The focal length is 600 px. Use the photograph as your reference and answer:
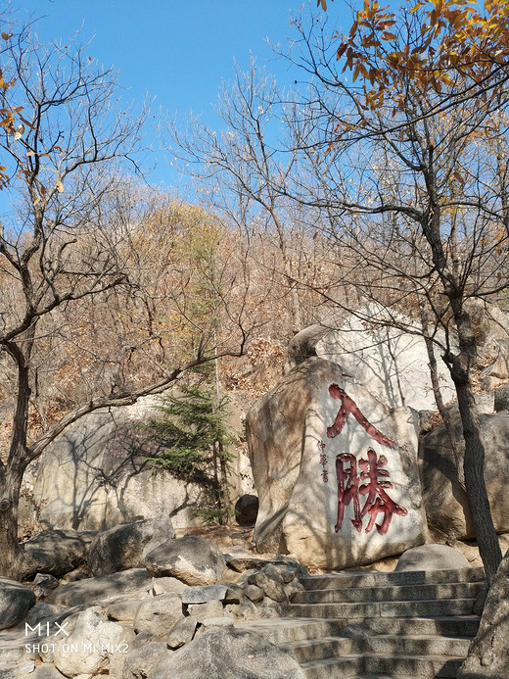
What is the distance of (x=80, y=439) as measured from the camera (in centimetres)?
1192

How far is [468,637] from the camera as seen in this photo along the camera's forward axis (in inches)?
196

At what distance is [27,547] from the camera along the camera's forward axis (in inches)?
344

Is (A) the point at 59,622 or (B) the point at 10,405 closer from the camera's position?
(A) the point at 59,622

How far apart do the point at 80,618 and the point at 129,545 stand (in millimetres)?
2872

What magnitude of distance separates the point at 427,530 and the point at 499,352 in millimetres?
6456

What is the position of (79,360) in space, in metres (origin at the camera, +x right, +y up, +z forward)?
(-4.85, -0.57, 16.55)

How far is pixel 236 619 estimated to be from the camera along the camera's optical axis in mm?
5898

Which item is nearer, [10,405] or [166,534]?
[166,534]

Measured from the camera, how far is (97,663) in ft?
17.0

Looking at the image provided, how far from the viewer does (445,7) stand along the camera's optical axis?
4.29 m

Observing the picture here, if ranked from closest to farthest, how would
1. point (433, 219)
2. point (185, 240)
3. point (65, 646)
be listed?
point (65, 646) < point (433, 219) < point (185, 240)

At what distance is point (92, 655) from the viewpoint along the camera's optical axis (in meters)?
5.20

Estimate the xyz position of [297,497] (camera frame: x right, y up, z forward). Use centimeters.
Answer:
(60, -222, 839)

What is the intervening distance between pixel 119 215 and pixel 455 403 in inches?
373

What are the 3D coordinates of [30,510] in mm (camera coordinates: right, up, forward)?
(-4533, -3472, 12070)

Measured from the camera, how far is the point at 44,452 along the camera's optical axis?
12.5m

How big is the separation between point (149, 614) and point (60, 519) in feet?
20.5

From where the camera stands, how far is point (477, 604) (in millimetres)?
5277

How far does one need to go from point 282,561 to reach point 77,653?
2623mm

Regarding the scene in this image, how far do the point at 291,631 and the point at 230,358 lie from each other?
39.5ft

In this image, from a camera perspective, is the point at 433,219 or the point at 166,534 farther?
the point at 166,534

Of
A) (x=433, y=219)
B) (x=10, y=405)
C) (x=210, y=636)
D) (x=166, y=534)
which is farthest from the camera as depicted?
(x=10, y=405)
